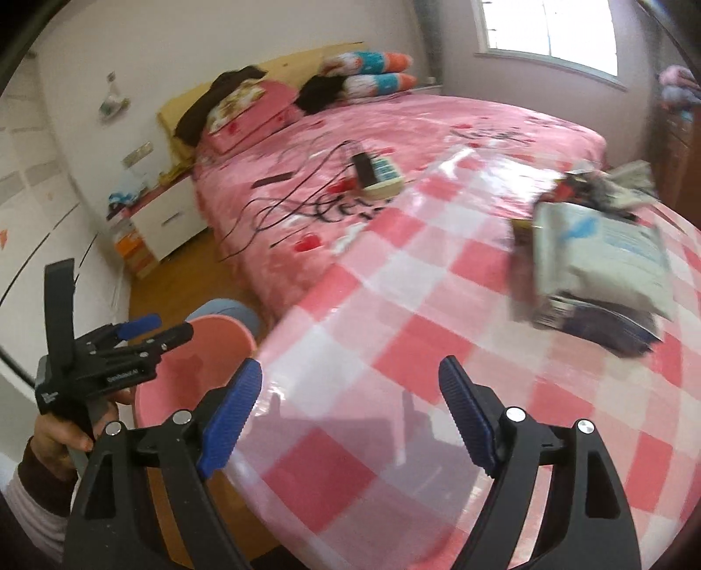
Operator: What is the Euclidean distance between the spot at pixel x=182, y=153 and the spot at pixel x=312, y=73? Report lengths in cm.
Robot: About 121.2cm
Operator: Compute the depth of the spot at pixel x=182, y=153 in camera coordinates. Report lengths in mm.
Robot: About 1428mm
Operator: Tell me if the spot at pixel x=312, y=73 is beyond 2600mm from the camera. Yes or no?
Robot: No
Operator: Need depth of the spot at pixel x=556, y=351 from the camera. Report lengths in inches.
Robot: About 6.1in
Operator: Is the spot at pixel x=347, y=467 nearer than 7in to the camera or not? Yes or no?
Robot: Yes
